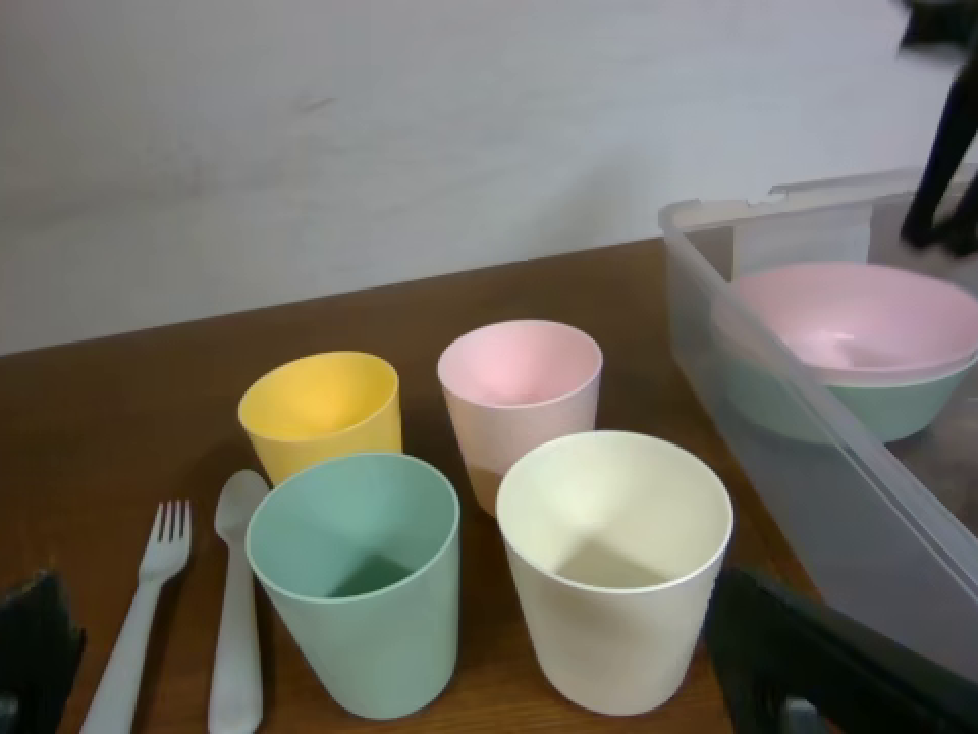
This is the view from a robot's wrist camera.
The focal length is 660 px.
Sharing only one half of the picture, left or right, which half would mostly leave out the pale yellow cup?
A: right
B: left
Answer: A
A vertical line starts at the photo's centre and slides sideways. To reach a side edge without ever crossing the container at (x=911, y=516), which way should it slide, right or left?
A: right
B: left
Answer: B
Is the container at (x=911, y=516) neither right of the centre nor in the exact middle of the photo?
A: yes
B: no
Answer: B
